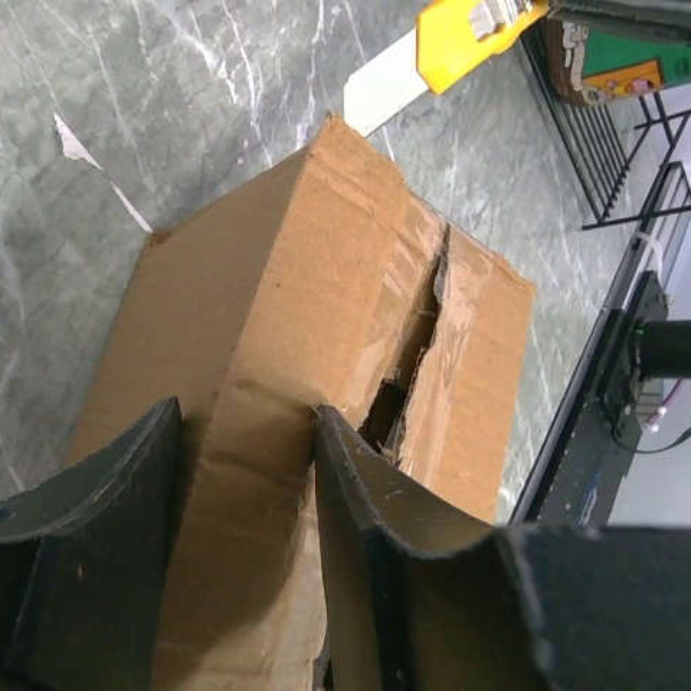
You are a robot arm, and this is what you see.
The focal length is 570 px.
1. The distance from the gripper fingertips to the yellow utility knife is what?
12.2 cm.
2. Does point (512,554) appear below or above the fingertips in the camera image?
Below.
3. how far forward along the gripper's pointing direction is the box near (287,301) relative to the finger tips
2.0 cm.
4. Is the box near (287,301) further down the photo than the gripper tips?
No.
